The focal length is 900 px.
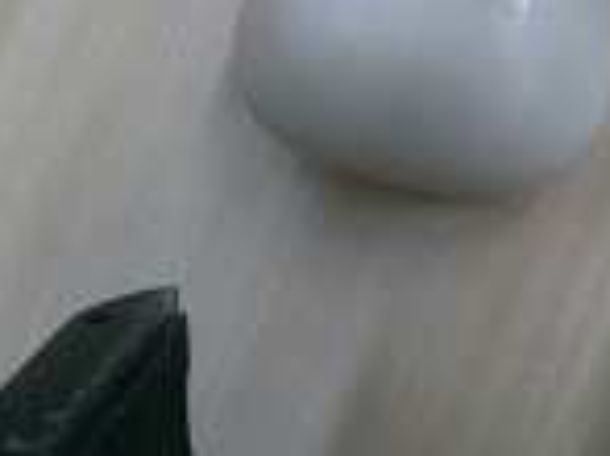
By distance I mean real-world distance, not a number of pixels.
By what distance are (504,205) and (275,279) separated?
36 mm

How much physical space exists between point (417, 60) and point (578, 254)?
0.04m

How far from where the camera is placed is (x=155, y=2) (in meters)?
0.15

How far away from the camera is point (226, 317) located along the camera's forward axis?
0.14 m

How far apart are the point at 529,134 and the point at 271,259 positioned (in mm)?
48

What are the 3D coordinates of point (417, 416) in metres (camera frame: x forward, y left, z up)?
(0.131, -0.017, -0.028)

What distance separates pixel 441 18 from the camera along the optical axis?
0.11 metres

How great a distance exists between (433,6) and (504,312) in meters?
0.05

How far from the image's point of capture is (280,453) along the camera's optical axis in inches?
5.30

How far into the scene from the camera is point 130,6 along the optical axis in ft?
0.50

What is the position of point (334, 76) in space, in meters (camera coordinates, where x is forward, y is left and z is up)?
(0.113, -0.004, 0.018)

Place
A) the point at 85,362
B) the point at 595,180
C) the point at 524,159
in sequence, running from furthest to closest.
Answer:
the point at 595,180, the point at 524,159, the point at 85,362

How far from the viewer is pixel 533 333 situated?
12.9cm

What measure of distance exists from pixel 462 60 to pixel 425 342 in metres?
0.04

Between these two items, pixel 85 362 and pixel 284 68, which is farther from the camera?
pixel 284 68

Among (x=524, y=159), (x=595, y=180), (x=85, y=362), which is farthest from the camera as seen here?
(x=595, y=180)

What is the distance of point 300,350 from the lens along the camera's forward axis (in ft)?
0.45

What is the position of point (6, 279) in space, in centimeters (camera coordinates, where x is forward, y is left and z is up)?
(14.9, 4.7, -0.9)

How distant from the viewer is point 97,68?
153 mm

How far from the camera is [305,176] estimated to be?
14.1 centimetres

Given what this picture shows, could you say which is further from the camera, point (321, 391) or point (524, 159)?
point (321, 391)

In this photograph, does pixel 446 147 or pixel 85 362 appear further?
pixel 446 147
